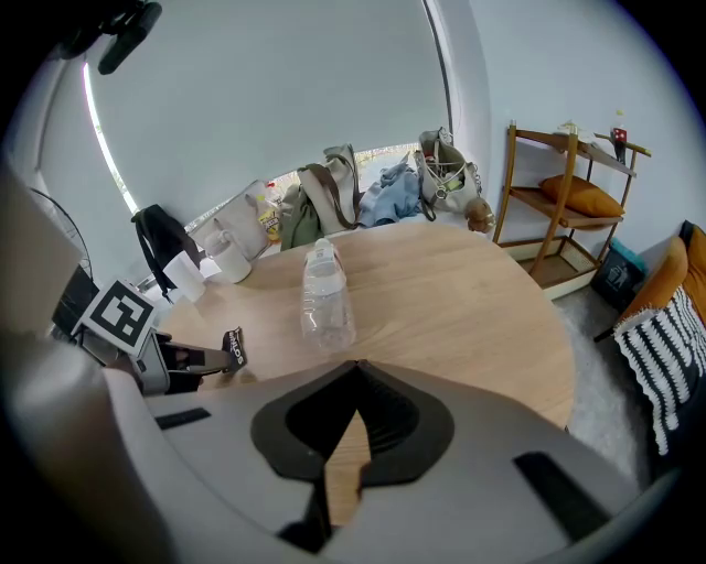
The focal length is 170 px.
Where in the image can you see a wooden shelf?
(563, 198)

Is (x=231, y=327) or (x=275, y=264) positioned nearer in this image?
(x=231, y=327)

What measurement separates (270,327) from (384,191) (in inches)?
19.19

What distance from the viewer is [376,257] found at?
318mm

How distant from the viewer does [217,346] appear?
24.5 cm

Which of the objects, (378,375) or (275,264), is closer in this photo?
(378,375)

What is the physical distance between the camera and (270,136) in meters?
0.47

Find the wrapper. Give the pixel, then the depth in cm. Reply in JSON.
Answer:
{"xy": [234, 348], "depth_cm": 22.8}

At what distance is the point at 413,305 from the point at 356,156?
2.069 ft

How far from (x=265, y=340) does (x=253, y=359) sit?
0.113 feet

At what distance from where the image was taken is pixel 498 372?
5.23 inches

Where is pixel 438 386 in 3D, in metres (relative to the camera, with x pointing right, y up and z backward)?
(0.041, -0.053, -0.072)

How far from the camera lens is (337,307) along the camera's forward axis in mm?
195

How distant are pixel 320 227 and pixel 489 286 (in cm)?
52.1

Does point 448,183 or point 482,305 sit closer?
point 482,305

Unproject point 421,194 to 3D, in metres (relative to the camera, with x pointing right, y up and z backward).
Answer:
(0.224, 0.308, -0.528)

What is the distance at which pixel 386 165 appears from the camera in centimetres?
58.4

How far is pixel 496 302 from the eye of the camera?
189 millimetres

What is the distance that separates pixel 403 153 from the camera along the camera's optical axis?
0.55 m
